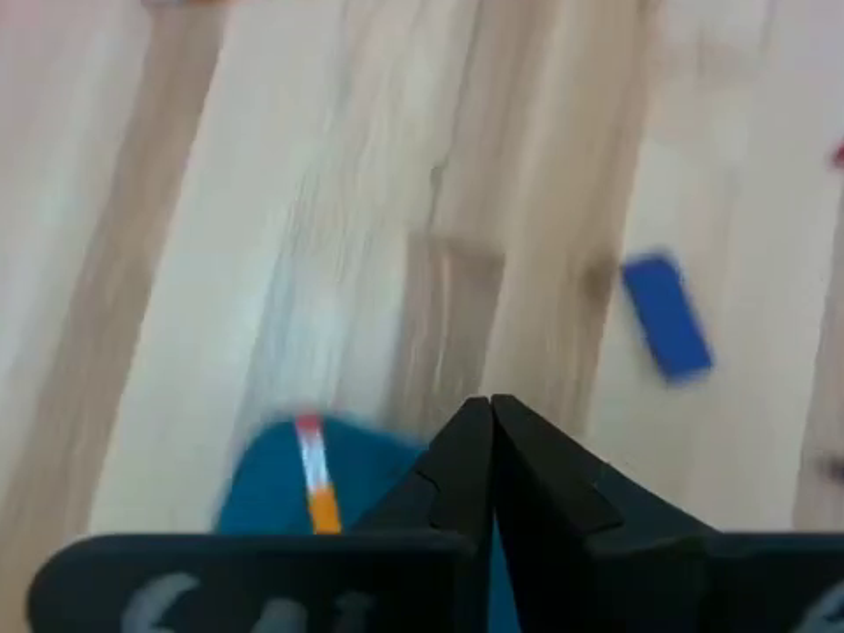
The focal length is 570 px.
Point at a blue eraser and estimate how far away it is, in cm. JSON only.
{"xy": [653, 280], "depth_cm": 21.9}
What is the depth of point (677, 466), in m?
0.22
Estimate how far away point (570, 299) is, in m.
0.22
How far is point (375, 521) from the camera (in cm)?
6.1
